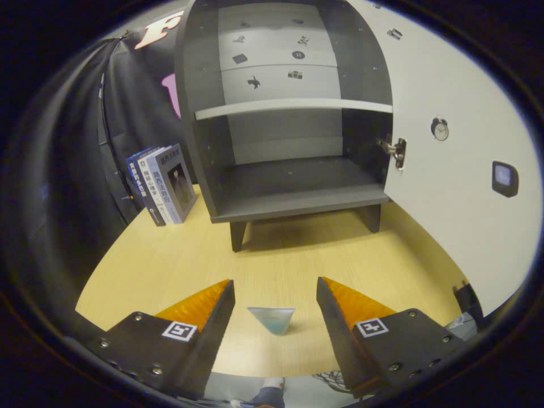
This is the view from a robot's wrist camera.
In this photo, of the surface at (213,213) and the light wooden tabletop at (277,260), the one closer to the camera is the surface at (213,213).
Relative to the camera, the small dark grey cabinet at (300,195) is deeper than the pale shelf at (294,106) by 11 cm.
The estimated distance from the small dark grey cabinet at (300,195) to the light wooden tabletop at (277,260) is 17 cm.
